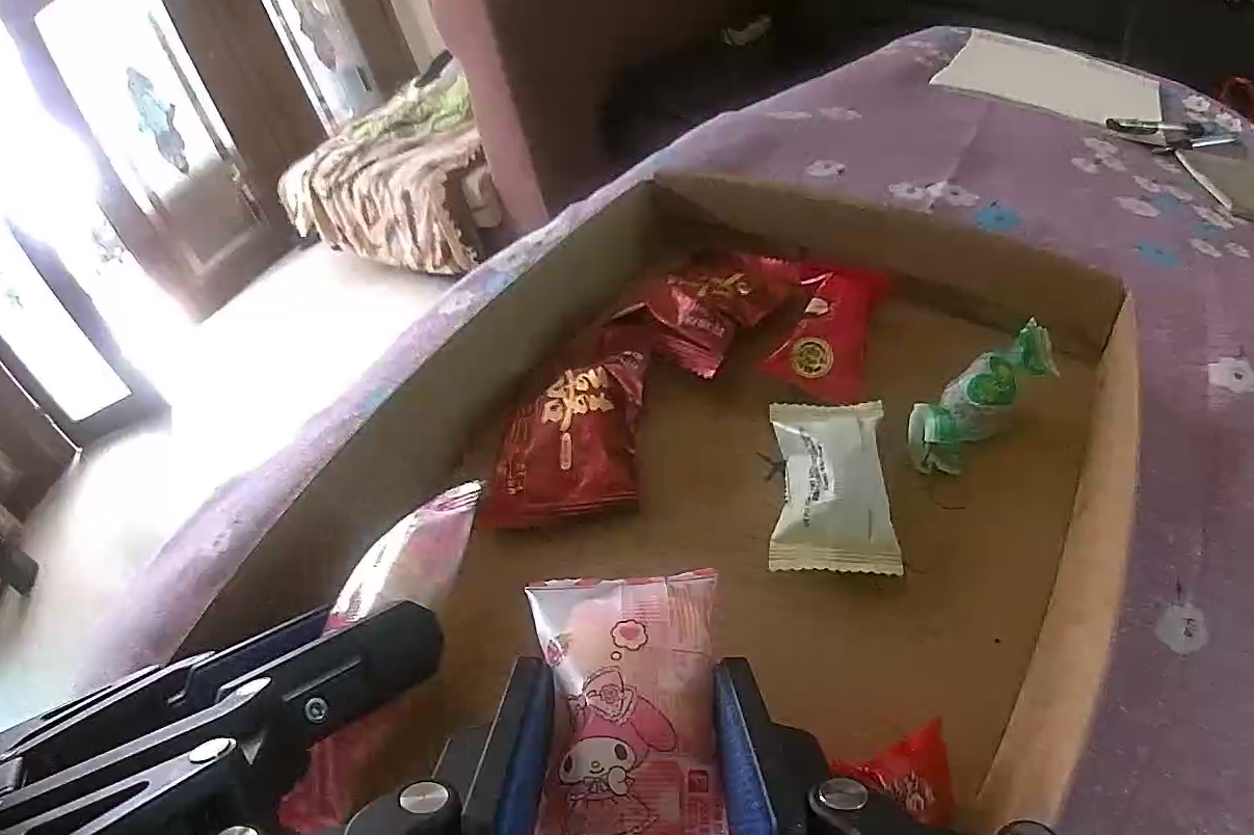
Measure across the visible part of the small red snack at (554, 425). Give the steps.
True size ~ 4.2 cm
Endpoints: (510, 422), (635, 432)
Size in the image = sqrt((635 - 510)**2 + (432 - 422)**2) = 125 px
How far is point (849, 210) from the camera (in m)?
0.213
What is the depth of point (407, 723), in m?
0.166
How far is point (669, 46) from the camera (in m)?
1.173
